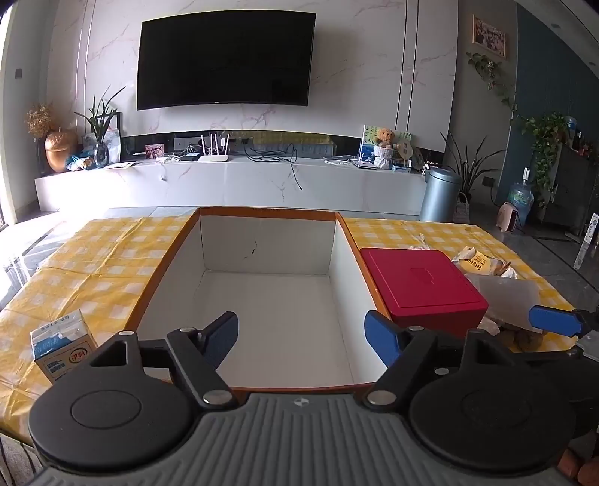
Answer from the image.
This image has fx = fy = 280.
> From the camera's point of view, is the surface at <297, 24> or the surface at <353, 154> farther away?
surface at <353, 154>
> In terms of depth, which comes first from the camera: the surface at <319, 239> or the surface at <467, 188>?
surface at <319, 239>
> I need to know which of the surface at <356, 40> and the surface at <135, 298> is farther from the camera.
surface at <356, 40>
